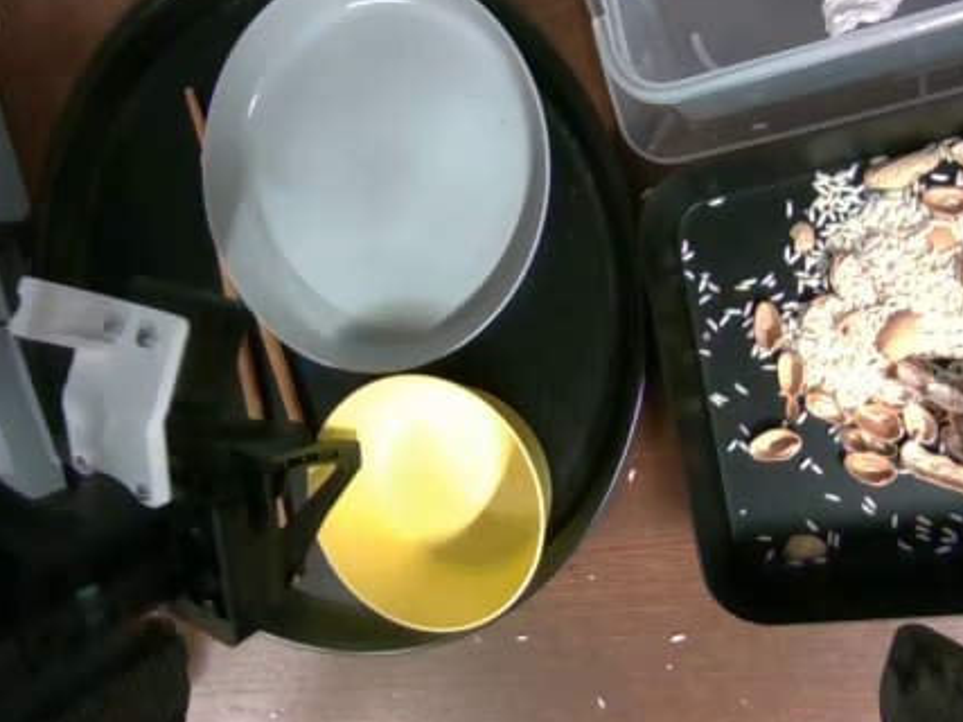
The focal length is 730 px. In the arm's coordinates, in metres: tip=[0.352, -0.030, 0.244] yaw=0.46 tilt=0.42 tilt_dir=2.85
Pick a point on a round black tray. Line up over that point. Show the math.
Round black tray: at (553, 357)
Going straight down, the gripper lands at: (708, 394)
Offset right in the picture ≈ -0.072 m
Offset up in the picture ≈ 0.014 m
Picture right, in the arm's axes = (cos(yaw), sin(yaw)) = (cos(0.46), sin(0.46)) = (0.896, 0.444)
Picture up, in the arm's axes = (-sin(yaw), cos(yaw)) = (-0.444, 0.896)
Move = offset right × picture right + offset up × picture up = -0.072 × (0.896, 0.444) + 0.014 × (-0.444, 0.896) = (-0.071, -0.019) m
Target = tip + move = (0.352, -0.030) + (-0.071, -0.019) = (0.281, -0.049) m
Distance to move = √((-0.071)² + (-0.019)²) = 0.073 m
Lined up to begin with (within 0.02 m)? 0.073 ≥ 0.02, so no
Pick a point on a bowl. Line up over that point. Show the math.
Bowl: at (434, 529)
Going straight down, the gripper lands at: (708, 394)
Offset right in the picture ≈ -0.137 m
Offset up in the picture ≈ -0.077 m
Picture right, in the arm's axes = (cos(yaw), sin(yaw)) = (cos(0.46), sin(0.46)) = (0.896, 0.444)
Picture up, in the arm's axes = (-sin(yaw), cos(yaw)) = (-0.444, 0.896)
Move = offset right × picture right + offset up × picture up = -0.137 × (0.896, 0.444) + (-0.077) × (-0.444, 0.896) = (-0.089, -0.130) m
Target = tip + move = (0.352, -0.030) + (-0.089, -0.130) = (0.263, -0.160) m
Distance to move = √((-0.089)² + (-0.130)²) = 0.158 m
Lined up to begin with (within 0.02 m)? 0.158 ≥ 0.02, so no
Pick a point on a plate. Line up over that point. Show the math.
Plate: at (380, 174)
Going straight down, the gripper lands at: (708, 394)
Offset right in the picture ≈ -0.163 m
Offset up in the picture ≈ 0.102 m
Picture right, in the arm's axes = (cos(yaw), sin(yaw)) = (cos(0.46), sin(0.46)) = (0.896, 0.444)
Picture up, in the arm's axes = (-sin(yaw), cos(yaw)) = (-0.444, 0.896)
Move = offset right × picture right + offset up × picture up = -0.163 × (0.896, 0.444) + 0.102 × (-0.444, 0.896) = (-0.191, 0.019) m
Target = tip + move = (0.352, -0.030) + (-0.191, 0.019) = (0.161, -0.011) m
Distance to move = √((-0.191)² + 0.019²) = 0.192 m
Lined up to begin with (within 0.02 m)? 0.192 ≥ 0.02, so no
